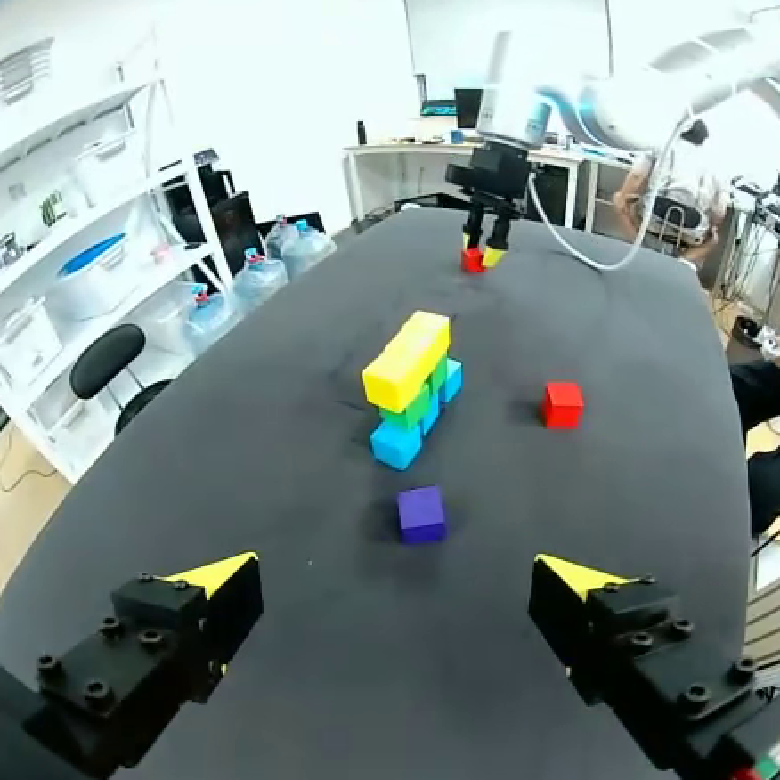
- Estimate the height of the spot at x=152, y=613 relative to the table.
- 0.194 metres
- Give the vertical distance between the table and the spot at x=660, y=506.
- 0.000 metres
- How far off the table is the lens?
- 0.261 metres
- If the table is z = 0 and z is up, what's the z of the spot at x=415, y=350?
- 0.088 metres
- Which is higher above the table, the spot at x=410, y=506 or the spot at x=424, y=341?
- the spot at x=424, y=341
